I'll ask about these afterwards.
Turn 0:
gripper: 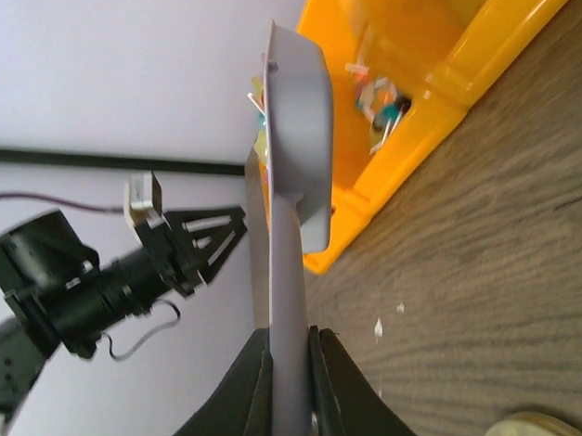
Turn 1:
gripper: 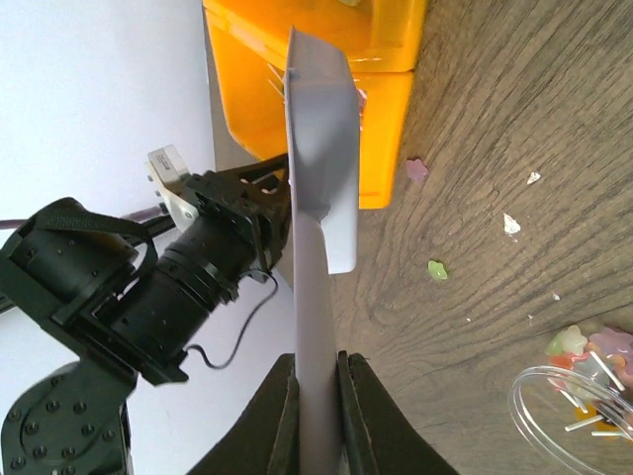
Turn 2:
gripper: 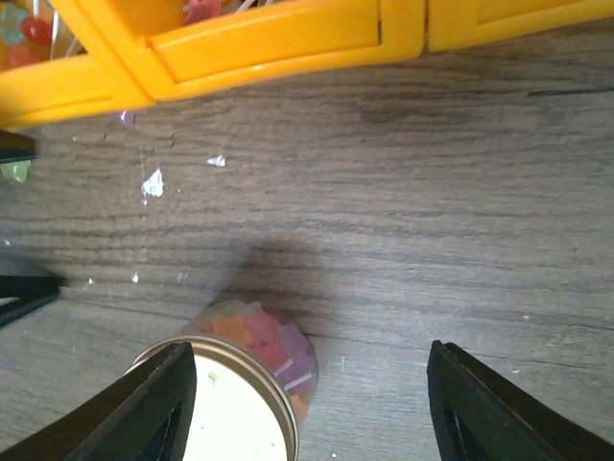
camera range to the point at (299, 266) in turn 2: 7.9 in
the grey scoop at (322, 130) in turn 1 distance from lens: 4.8 in
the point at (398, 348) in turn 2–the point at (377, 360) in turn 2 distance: 0.5 in
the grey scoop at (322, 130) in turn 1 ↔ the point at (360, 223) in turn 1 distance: 12.4 in
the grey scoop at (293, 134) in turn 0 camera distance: 4.8 in
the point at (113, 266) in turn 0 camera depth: 13.8 in
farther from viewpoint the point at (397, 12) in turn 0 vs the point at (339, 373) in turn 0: The point at (397, 12) in turn 0
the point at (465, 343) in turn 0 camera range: 9.5 in
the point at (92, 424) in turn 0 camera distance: 27.0 in
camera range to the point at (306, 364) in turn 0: 3.1 in
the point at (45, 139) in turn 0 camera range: 31.1 in
